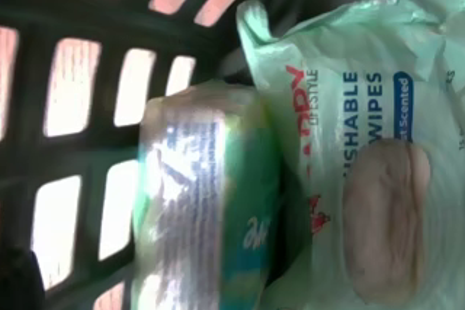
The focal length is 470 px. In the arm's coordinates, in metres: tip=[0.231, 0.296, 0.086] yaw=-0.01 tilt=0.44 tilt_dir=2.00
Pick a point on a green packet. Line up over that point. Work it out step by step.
Green packet: pixel (374, 79)
Going straight down, the gripper lands at: (282, 230)
Offset right in the image: about 0.024 m
Offset up in the image: about 0.041 m
Image right, in the arm's axes = (cos(yaw), sin(yaw)) = (cos(-0.01), sin(-0.01)) = (1.000, -0.010)
Image up, in the arm's axes = (-sin(yaw), cos(yaw)) = (0.010, 1.000)
Move = offset right * image right + offset up * image up = 0.024 * (1.000, -0.010) + 0.041 * (0.010, 1.000) = (0.024, 0.041) m
Target = tip + move = (0.231, 0.296) + (0.024, 0.041) = (0.255, 0.337) m
Length of the move = sqrt(0.024^2 + 0.041^2) = 0.048 m
Lined up already (within 0.02 m)? 0.048 >= 0.02, so no
